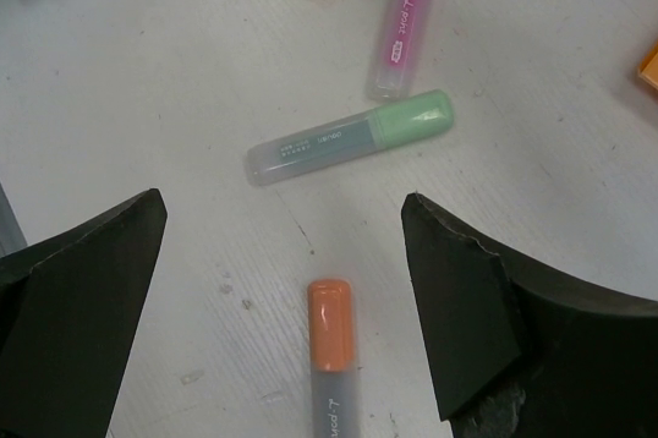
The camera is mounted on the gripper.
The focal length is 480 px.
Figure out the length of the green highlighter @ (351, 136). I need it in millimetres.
123 mm

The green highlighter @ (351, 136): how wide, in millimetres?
23 mm

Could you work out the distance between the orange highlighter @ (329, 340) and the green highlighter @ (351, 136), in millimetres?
109 mm

